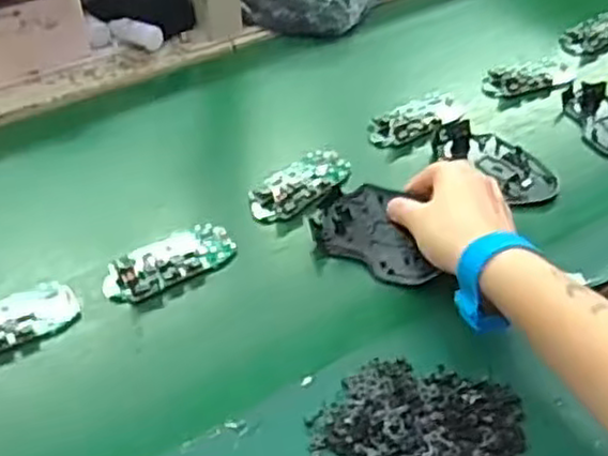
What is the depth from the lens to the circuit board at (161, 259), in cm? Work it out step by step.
Edges: (103, 292), (230, 236)
Physical size across the view ≈ 10.4 cm
Apparent size = sqrt((230 - 103)^2 + (292 - 236)^2) = 139 px
Focal length ≈ 770 px
Distance = focal length * physical size / apparent size = 770 * 10.4 / 139 = 57.6 cm
